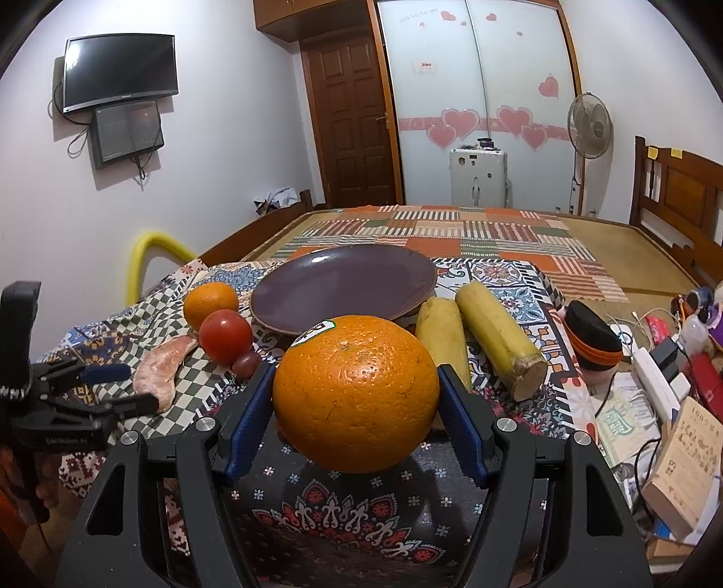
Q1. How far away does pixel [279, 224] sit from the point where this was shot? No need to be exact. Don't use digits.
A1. One hundred twenty-two centimetres

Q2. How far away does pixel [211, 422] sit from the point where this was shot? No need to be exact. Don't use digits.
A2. Seven centimetres

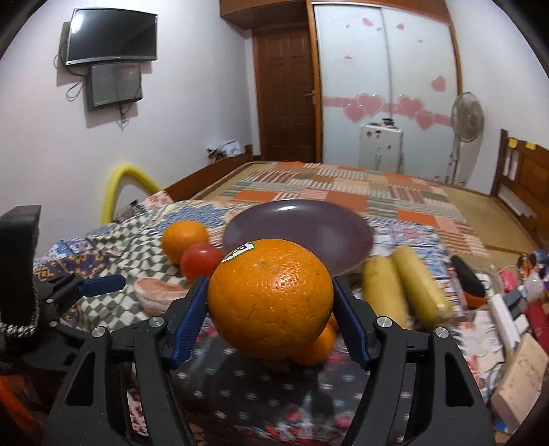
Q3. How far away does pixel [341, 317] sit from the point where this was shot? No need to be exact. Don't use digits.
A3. Nine centimetres

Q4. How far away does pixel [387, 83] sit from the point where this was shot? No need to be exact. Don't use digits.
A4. One hundred forty-two centimetres

